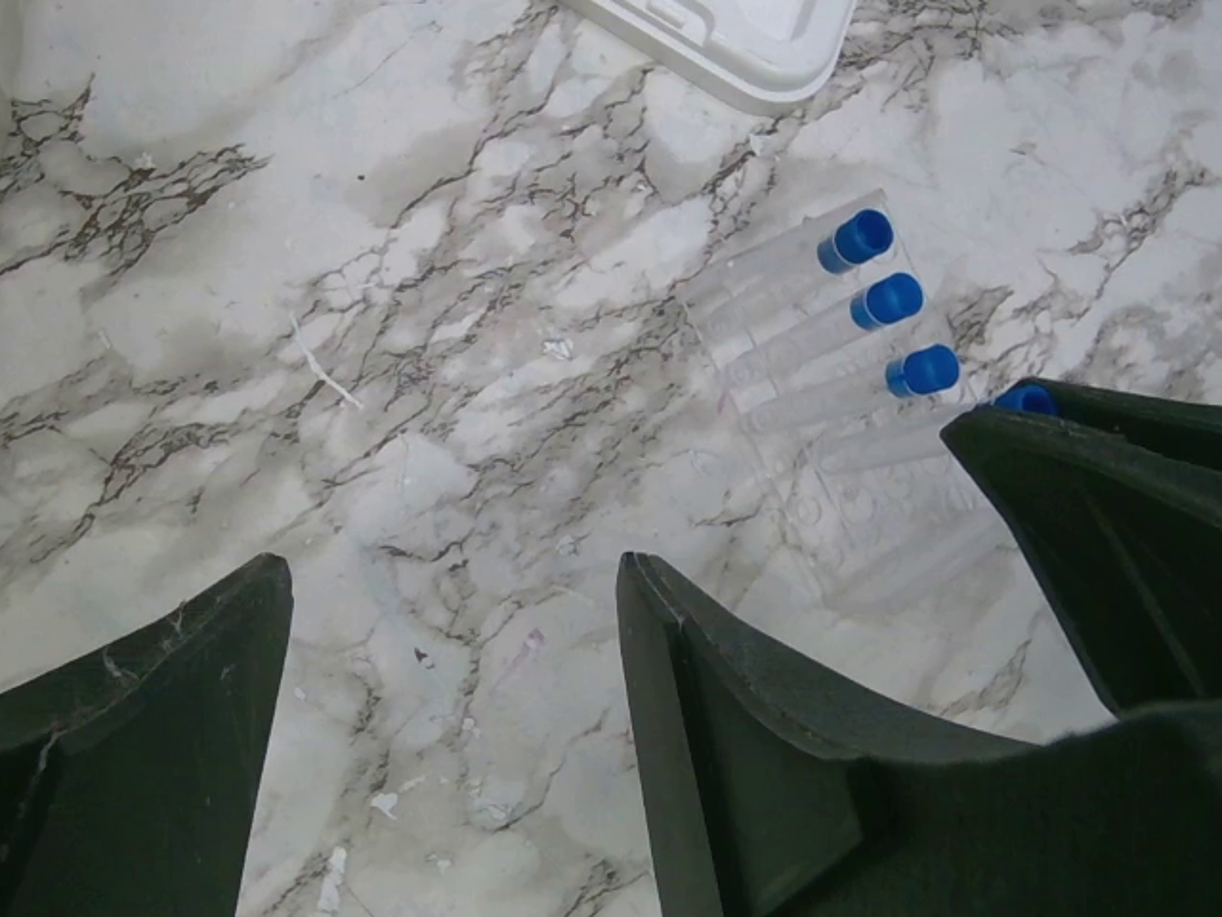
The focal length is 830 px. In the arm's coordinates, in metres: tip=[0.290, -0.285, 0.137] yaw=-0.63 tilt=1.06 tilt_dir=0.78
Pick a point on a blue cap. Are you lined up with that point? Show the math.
Blue cap: pixel (886, 304)
Spot straight below the gripper: (371, 589)
Error right in the image ≈ 0.128 m
Error up in the image ≈ 0.075 m
Image right, in the arm's axes = (cos(yaw), sin(yaw)) = (cos(-0.63), sin(-0.63)) = (0.808, -0.589)
Image up, in the arm's axes = (-sin(yaw), cos(yaw)) = (0.589, 0.808)
Move = error right × image right + error up × image up = 0.128 × (0.808, -0.589) + 0.075 × (0.589, 0.808) = (0.148, -0.015) m
Goal = tip + move = (0.290, -0.285) + (0.148, -0.015) = (0.438, -0.300) m
Length of the move = √(0.148² + (-0.015)²) = 0.149 m
Lined up (within 0.02 m)? 0.149 ≥ 0.02, so no
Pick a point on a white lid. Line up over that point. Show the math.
White lid: pixel (751, 48)
Spot straight below the gripper: (371, 589)
Error right in the image ≈ 0.136 m
Error up in the image ≈ 0.201 m
Image right, in the arm's axes = (cos(yaw), sin(yaw)) = (cos(-0.63), sin(-0.63)) = (0.808, -0.589)
Image up, in the arm's axes = (-sin(yaw), cos(yaw)) = (0.589, 0.808)
Move = error right × image right + error up × image up = 0.136 × (0.808, -0.589) + 0.201 × (0.589, 0.808) = (0.228, 0.082) m
Goal = tip + move = (0.290, -0.285) + (0.228, 0.082) = (0.518, -0.203) m
Length of the move = √(0.228² + 0.082²) = 0.242 m
Lined up before the move (within 0.02 m)? 0.242 ≥ 0.02, so no
